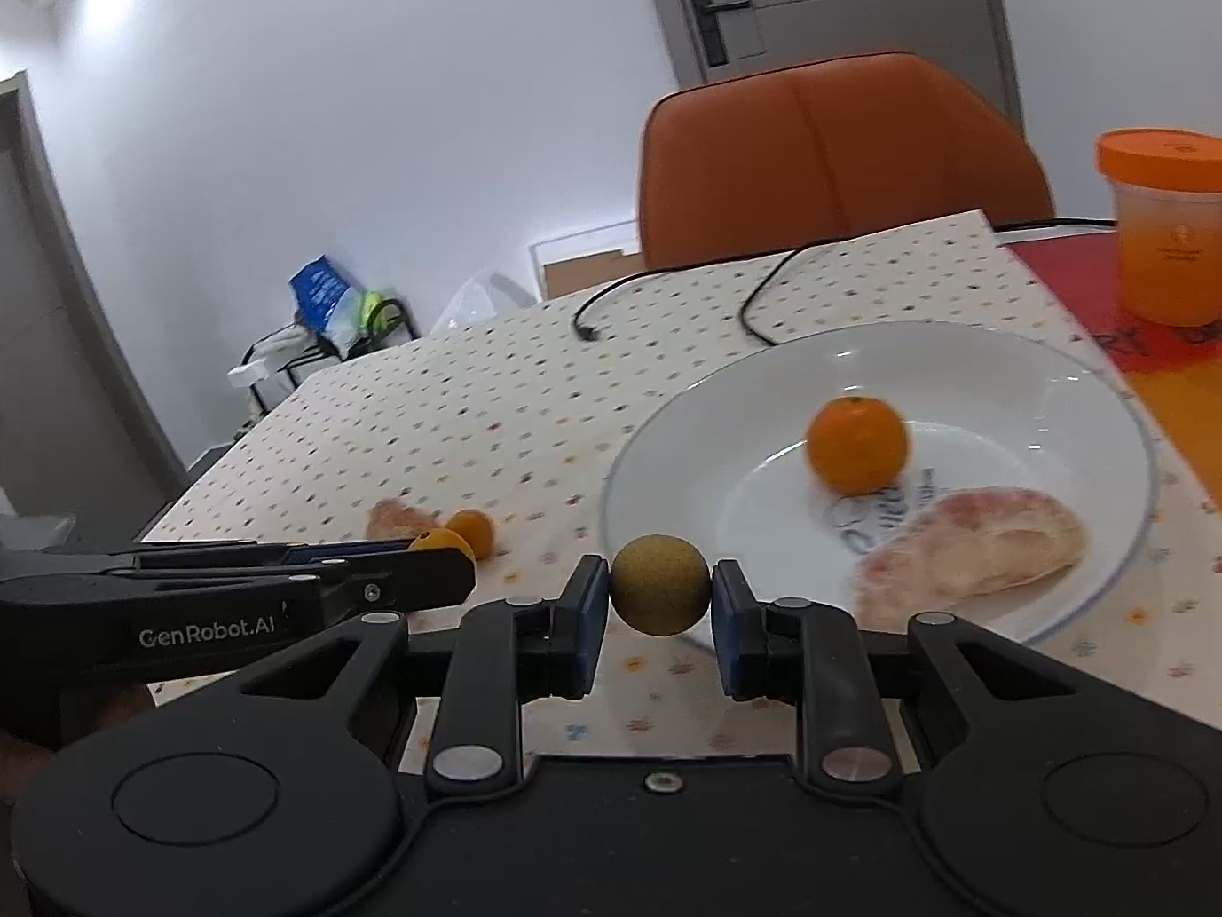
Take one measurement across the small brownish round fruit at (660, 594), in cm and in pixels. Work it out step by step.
True span ~ 2.1 cm
Edges: (660, 535), (660, 636)
Span in pixels = 636 - 535 = 101 px
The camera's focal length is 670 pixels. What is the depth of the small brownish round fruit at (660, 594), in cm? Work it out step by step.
Distance = focal length * true span / span in pixels = 670 * 2.1 / 101 = 13.9 cm
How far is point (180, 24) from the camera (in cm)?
150.0
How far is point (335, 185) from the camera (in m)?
1.792
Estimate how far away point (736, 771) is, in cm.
5.7
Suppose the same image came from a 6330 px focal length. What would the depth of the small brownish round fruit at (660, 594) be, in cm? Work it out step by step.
Distance = focal length * true span / span in pixels = 6330 * 2.1 / 101 = 131.6 cm
